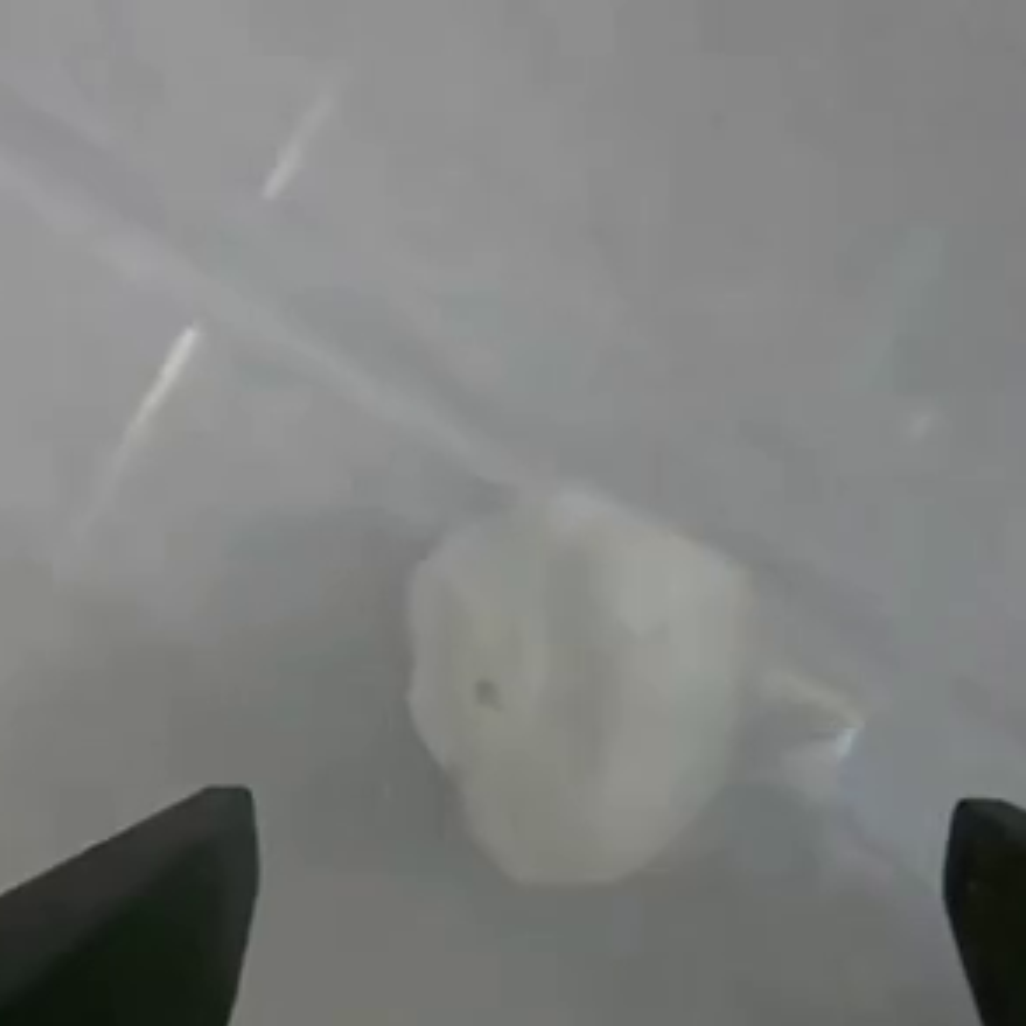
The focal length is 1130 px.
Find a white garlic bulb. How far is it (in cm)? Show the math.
Location: (579, 684)
Edge pixels: (509, 505), (691, 824)
Size in pixels = √((691 - 509)² + (824 - 505)²) = 367 px
True size ≈ 6.5 cm
Distance = focal length × true size / size in pixels = 1130 × 6.5 / 367 = 20.0 cm
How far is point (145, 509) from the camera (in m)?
0.185
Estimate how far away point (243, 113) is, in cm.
18.8
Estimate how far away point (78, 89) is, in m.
0.183
